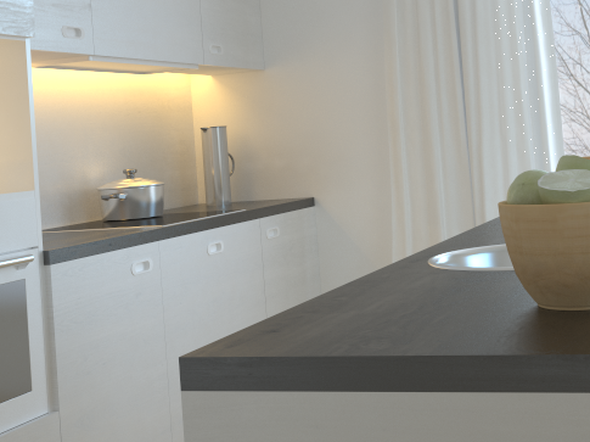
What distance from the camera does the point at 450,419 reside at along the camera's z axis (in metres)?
1.20

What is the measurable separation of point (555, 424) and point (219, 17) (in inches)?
143

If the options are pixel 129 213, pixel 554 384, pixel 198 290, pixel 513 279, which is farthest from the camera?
pixel 129 213

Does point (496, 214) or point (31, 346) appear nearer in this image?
point (31, 346)

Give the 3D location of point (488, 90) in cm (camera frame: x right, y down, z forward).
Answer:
(82, -55, 448)

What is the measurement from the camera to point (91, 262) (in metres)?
3.29

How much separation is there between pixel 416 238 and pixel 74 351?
1.90 m

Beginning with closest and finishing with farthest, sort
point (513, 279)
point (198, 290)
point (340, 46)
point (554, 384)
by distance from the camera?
point (554, 384) → point (513, 279) → point (198, 290) → point (340, 46)

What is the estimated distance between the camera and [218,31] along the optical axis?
14.9 ft

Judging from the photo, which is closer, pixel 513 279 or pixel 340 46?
pixel 513 279

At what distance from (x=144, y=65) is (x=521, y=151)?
158cm

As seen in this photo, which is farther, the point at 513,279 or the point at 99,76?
the point at 99,76

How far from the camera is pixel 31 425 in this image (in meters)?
3.01

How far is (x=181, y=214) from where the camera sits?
428cm

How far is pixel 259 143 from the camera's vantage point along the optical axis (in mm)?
5015

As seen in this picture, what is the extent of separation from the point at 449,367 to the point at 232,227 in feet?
9.86

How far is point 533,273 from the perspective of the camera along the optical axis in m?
1.40

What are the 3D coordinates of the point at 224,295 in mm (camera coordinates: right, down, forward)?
(-259, 271, 4081)

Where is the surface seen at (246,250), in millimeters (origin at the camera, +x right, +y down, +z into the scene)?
(-188, 110, 4264)

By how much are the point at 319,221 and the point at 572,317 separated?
3594 millimetres

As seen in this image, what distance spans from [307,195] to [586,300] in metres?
3.59

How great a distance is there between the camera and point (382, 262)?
190 inches

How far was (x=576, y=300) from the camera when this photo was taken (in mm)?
1385
